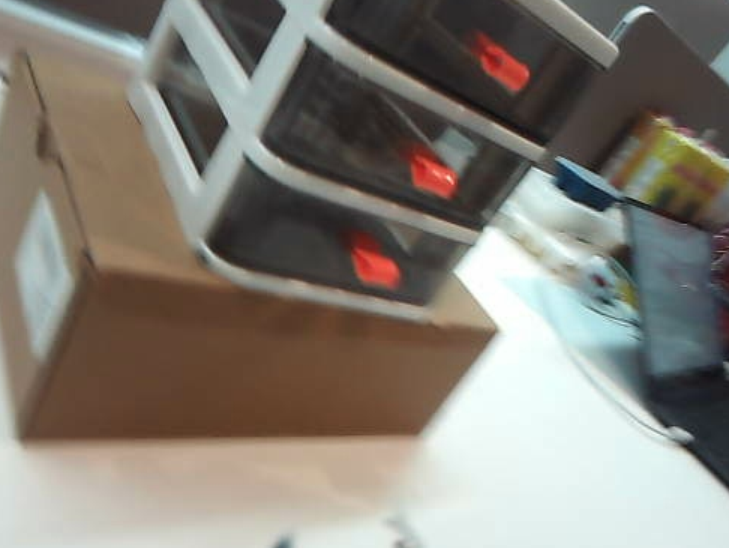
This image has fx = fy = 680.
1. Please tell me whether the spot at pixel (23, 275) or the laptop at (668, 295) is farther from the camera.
the laptop at (668, 295)
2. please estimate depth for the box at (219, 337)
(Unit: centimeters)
about 29.9 cm
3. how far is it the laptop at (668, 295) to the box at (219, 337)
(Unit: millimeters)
about 666 mm
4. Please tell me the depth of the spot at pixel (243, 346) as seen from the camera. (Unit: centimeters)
about 30.9 cm
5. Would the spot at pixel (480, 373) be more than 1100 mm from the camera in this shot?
nope
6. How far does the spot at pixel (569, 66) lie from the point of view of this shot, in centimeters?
about 29.8 cm
